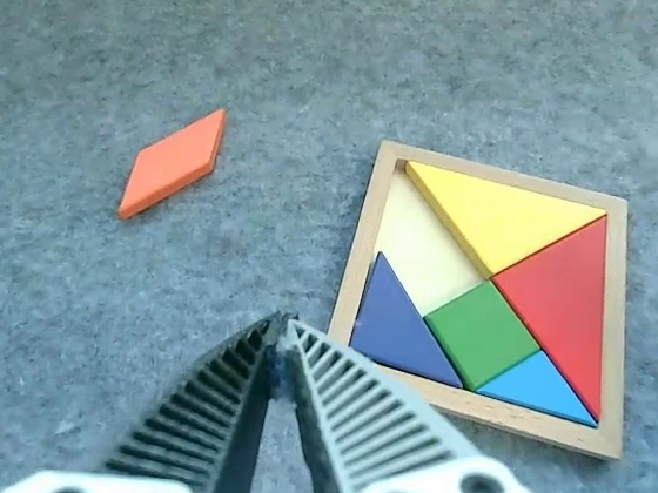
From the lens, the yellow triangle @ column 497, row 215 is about 25.0 cm away.
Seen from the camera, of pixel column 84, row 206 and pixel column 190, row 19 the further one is pixel column 190, row 19.
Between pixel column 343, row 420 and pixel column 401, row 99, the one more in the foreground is pixel column 343, row 420.
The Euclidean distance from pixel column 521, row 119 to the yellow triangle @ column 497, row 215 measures 7.2 cm.
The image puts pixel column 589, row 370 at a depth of 22.0 cm.
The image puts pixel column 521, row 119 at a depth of 29.0 cm.
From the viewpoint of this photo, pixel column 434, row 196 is 25.3 cm away.
